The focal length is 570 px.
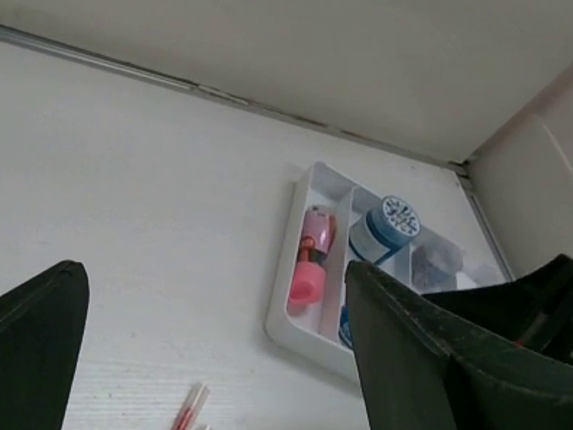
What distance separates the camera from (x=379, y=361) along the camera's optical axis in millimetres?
118

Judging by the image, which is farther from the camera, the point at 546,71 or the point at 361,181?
the point at 546,71

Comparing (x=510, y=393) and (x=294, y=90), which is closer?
(x=510, y=393)

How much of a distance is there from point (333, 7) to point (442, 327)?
711 mm

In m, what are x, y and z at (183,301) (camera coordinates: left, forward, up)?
(0.105, 0.566, -0.088)

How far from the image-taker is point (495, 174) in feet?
3.474

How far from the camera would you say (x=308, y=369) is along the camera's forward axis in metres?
0.603

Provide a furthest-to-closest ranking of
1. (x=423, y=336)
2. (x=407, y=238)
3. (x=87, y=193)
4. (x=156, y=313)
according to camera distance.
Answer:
(x=407, y=238) → (x=87, y=193) → (x=156, y=313) → (x=423, y=336)

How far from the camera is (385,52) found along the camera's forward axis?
82.9cm

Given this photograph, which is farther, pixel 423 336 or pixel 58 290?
pixel 58 290

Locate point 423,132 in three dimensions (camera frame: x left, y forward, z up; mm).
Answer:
(-233, 998, 142)

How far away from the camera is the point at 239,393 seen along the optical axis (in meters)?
0.542

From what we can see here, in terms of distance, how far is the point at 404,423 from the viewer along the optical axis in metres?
0.102

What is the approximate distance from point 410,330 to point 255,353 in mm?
499

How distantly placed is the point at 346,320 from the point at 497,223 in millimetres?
510

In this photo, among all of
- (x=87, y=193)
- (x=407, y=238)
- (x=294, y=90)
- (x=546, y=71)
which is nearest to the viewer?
(x=87, y=193)

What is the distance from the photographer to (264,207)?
0.712m

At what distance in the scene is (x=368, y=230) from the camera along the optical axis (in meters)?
0.729

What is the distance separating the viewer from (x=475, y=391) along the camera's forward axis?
0.237 ft

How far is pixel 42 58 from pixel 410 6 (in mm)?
482

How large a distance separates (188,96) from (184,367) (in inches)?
15.25

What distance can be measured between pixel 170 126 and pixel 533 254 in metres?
0.640

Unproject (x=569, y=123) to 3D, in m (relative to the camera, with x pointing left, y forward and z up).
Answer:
(-0.457, 0.954, 0.148)
